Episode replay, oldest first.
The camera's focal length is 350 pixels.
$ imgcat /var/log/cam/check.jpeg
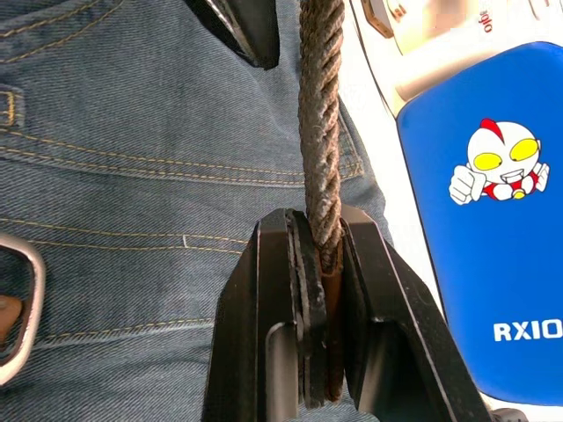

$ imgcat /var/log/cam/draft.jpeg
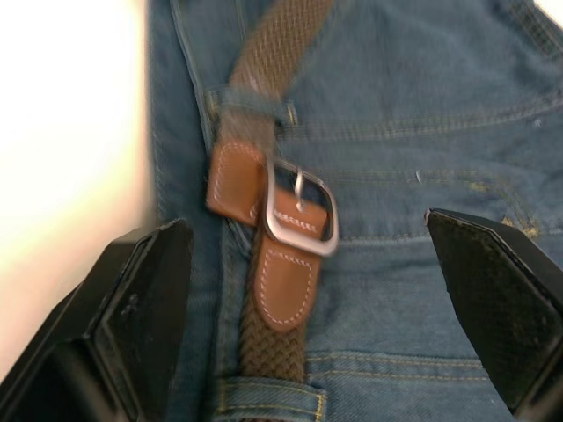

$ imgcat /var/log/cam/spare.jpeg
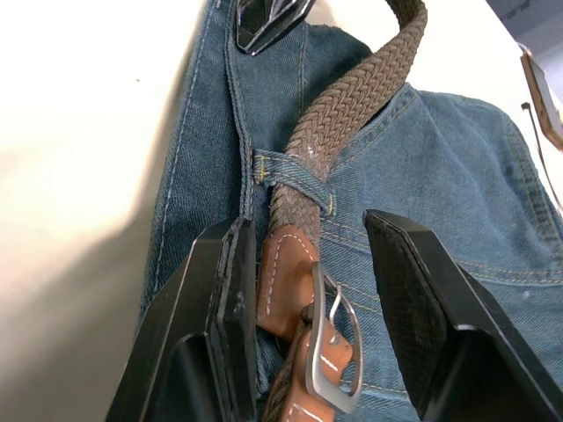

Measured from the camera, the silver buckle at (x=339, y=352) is 10.8 cm away.
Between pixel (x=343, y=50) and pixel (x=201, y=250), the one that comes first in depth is pixel (x=201, y=250).
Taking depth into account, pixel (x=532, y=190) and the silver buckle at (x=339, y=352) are 24.2 cm apart.
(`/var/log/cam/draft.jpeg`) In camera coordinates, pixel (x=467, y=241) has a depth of 8.1 cm.
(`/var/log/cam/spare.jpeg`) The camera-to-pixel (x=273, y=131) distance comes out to 14.8 cm.
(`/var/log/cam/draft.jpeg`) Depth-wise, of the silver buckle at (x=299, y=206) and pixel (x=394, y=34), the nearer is the silver buckle at (x=299, y=206).
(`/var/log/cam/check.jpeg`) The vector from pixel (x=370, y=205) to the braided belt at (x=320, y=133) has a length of 17.1 cm.
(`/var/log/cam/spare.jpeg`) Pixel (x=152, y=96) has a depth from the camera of 13.7 cm.
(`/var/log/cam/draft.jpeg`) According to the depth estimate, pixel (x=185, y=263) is 9.3 cm from the camera.
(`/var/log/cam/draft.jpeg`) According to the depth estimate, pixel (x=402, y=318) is 16.6 cm from the camera.
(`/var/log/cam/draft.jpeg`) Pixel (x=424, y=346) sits 16.4 cm from the camera.
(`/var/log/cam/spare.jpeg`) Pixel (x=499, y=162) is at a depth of 27.6 cm.
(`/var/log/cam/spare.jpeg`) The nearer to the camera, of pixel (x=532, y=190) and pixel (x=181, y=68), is pixel (x=181, y=68).
